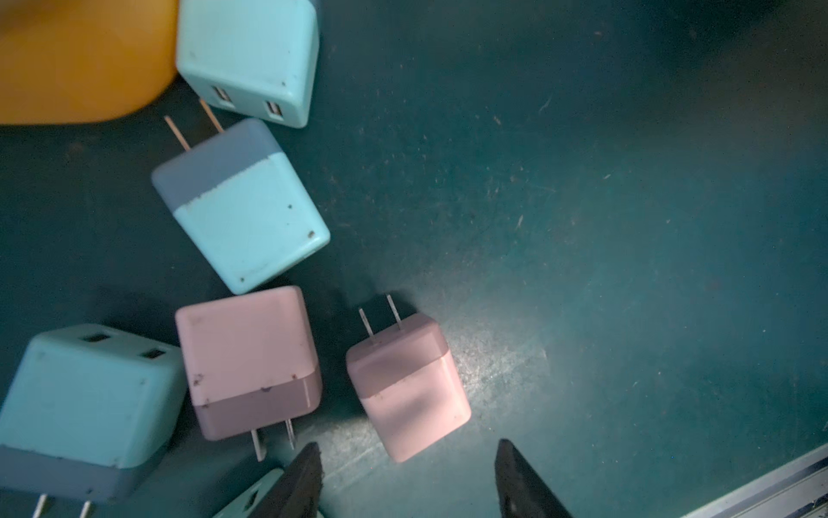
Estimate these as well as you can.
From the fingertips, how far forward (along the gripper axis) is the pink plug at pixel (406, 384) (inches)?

~0.8 inches

